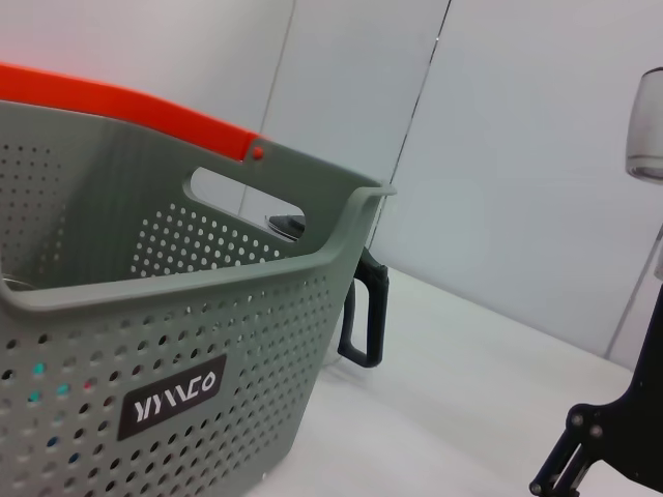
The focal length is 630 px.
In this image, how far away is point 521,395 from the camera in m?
0.651

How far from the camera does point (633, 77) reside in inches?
32.41

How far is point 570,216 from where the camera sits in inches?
34.47

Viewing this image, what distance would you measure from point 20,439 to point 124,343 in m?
0.044

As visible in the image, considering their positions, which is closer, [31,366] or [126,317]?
[31,366]

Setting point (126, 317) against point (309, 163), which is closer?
point (126, 317)

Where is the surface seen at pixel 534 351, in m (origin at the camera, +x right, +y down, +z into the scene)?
(0.263, 0.124, 0.799)

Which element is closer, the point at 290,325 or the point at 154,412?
the point at 154,412

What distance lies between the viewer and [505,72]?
900 millimetres

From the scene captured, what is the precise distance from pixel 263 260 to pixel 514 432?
0.931 feet

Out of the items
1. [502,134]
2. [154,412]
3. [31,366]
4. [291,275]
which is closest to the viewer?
[31,366]

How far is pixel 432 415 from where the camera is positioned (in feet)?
1.787

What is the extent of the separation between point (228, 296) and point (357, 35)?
0.567m

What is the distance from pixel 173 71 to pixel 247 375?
0.326m

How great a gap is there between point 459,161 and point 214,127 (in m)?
0.555

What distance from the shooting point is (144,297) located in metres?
0.215

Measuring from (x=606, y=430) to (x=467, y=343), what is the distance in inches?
17.57

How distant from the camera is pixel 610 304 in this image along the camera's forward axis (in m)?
0.861

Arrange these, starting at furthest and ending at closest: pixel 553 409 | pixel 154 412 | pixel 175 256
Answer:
pixel 553 409
pixel 175 256
pixel 154 412

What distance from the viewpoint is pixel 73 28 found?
1.468 feet

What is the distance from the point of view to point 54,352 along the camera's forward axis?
201 mm

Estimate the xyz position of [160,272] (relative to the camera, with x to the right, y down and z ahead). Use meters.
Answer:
(-0.128, 0.016, 0.492)

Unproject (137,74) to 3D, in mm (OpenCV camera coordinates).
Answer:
(-149, -143, 507)
